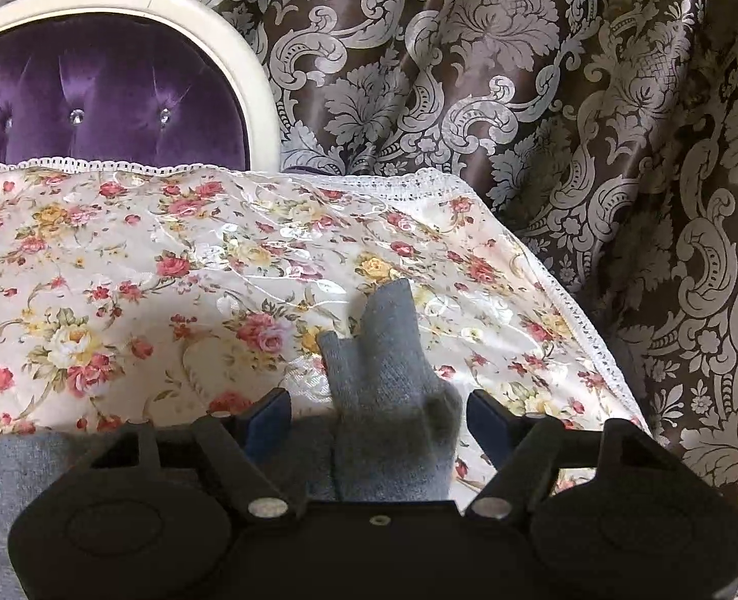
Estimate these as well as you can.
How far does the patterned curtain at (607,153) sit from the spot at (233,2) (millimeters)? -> roughly 414 millimeters
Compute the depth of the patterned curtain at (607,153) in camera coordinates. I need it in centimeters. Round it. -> roughly 30 centimeters
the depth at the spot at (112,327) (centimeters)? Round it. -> roughly 15 centimeters
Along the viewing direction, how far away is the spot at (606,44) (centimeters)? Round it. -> roughly 30 centimeters
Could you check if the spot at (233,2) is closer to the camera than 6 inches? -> nope
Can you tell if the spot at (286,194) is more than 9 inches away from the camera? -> yep
